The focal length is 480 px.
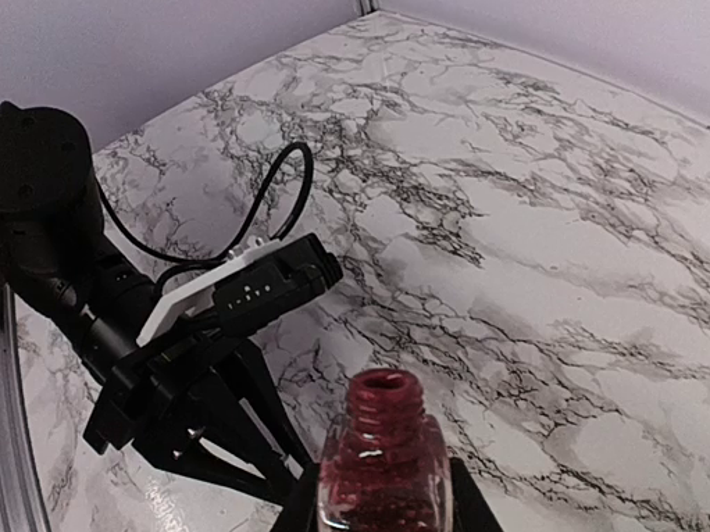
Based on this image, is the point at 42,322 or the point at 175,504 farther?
the point at 42,322

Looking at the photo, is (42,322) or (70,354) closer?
(70,354)

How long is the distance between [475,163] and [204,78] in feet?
1.729

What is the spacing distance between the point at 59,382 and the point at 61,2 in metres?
0.539

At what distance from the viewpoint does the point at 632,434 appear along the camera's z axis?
9.58 inches

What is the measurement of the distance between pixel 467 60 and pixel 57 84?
1.986 feet

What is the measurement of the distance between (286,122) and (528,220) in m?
0.323

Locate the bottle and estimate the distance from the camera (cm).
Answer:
(378,488), 7.0 cm

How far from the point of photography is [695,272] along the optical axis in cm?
30.3

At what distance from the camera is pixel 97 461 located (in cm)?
30.3

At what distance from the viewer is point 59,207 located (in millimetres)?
167

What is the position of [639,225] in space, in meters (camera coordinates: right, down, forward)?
(0.234, -0.031, 0.346)

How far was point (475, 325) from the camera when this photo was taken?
0.322 meters

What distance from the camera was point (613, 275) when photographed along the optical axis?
1.055 feet

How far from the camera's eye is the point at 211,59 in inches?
28.77

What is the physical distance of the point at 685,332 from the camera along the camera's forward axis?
275 millimetres

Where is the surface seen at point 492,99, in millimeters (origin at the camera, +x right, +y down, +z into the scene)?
(157, -190, 510)

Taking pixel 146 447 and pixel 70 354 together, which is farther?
pixel 70 354
